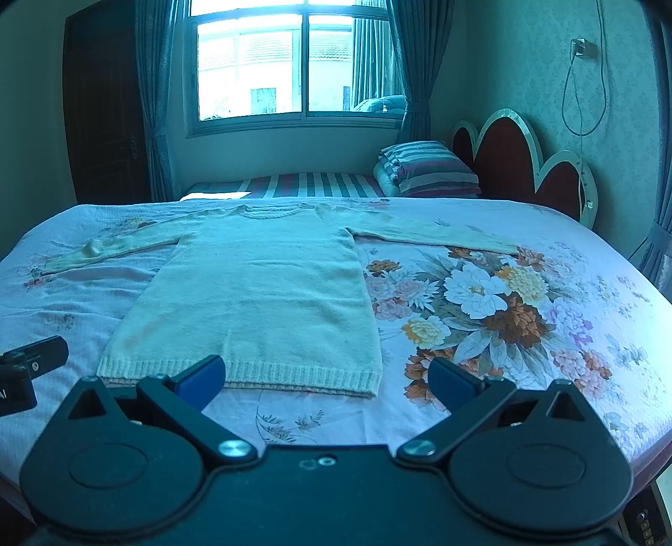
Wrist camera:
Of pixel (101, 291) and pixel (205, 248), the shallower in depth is pixel (101, 291).
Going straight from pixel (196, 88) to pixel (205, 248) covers 206.7 cm.
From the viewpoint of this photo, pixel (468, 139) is 189.5 cm away.
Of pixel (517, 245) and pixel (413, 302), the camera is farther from pixel (517, 245).
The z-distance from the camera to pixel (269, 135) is 211.0 cm.
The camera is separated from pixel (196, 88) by 188.2 cm.
